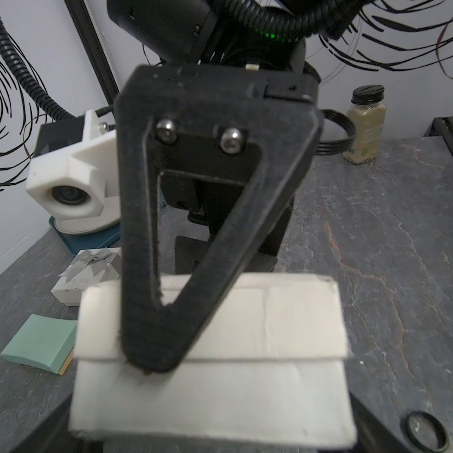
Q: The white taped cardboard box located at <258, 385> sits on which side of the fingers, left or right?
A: right
